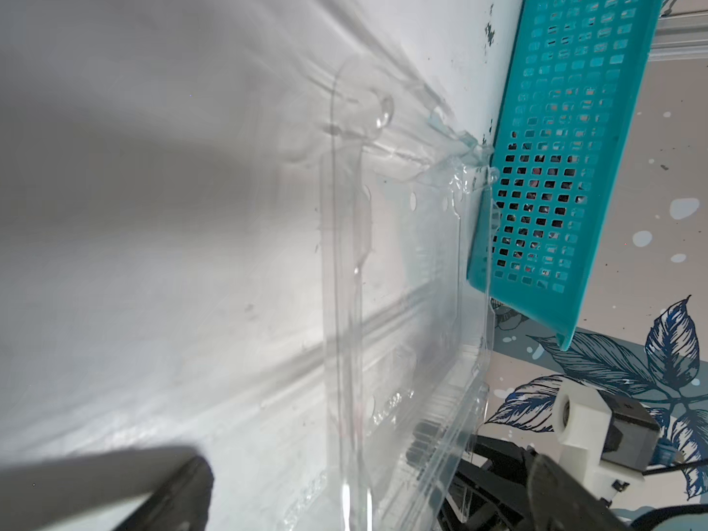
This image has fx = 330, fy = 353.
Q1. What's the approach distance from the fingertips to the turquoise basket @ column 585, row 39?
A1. roughly 27.5 centimetres

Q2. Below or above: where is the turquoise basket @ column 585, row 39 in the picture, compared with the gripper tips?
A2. above

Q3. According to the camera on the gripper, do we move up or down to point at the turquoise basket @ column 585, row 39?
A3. up

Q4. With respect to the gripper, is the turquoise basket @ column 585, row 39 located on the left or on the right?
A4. right

